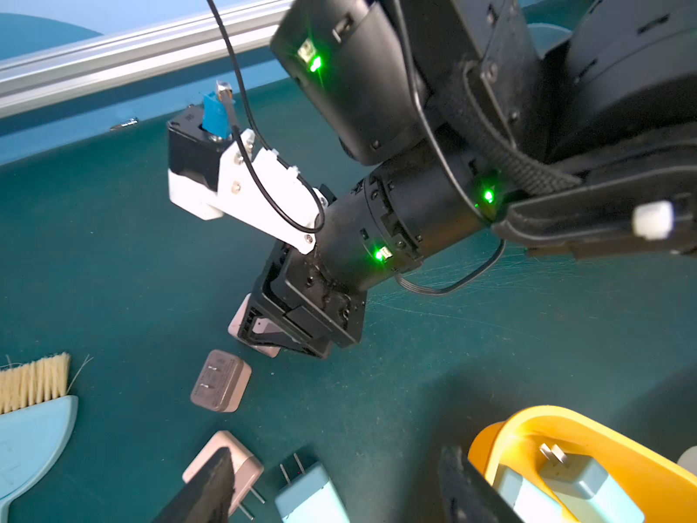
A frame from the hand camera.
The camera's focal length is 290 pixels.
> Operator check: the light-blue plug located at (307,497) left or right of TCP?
Going by the photo, left.
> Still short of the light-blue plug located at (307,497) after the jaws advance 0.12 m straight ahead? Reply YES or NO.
NO
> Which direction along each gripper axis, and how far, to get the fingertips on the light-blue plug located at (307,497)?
The gripper should go 0.021 m to the left, 0.139 m down and 0.059 m forward.
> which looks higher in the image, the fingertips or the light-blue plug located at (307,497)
The fingertips are higher in the image.
